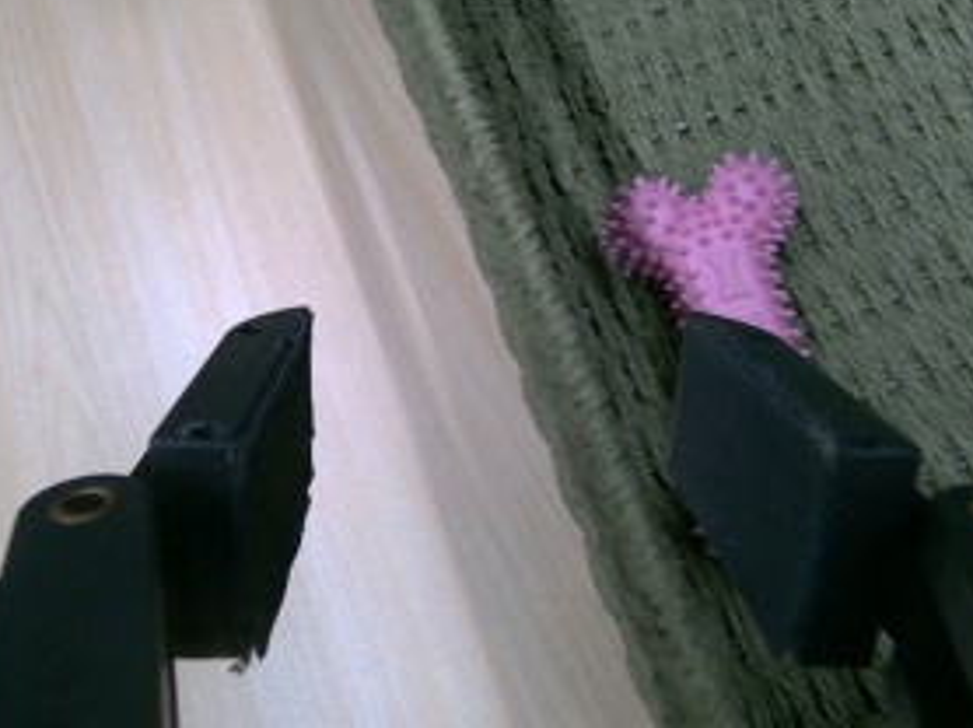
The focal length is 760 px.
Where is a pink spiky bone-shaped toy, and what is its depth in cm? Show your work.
Pixel: (691, 243)
Edge pixels: (614, 260), (775, 253)
Apparent size = sqrt((775 - 614)**2 + (260 - 253)**2) = 161 px
Physical size ~ 4.6 cm
Distance from the camera = focal length * physical size / apparent size = 760 * 4.6 / 161 = 21.7 cm
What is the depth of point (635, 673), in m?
0.221
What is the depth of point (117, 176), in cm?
30.1
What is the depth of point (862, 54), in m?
0.254
